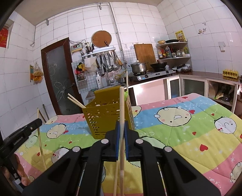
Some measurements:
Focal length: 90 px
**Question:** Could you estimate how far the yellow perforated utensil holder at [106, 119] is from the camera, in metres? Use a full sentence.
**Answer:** Relative to the camera, the yellow perforated utensil holder at [106, 119] sits at a depth of 0.283 metres.

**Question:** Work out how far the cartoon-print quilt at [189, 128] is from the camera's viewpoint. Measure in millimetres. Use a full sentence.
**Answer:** From where the picture was taken, the cartoon-print quilt at [189, 128] is about 232 millimetres away.

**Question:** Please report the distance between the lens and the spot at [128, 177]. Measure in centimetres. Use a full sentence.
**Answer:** In this image, the depth of the spot at [128, 177] is roughly 15.5 centimetres.

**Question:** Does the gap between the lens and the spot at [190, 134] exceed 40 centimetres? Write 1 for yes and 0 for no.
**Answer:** 0

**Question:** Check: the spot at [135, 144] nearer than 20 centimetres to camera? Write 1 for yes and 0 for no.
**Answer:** 1

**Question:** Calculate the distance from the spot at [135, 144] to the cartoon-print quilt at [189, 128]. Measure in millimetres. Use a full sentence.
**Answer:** In the real scene, the spot at [135, 144] and the cartoon-print quilt at [189, 128] are separated by 268 millimetres, point to point.

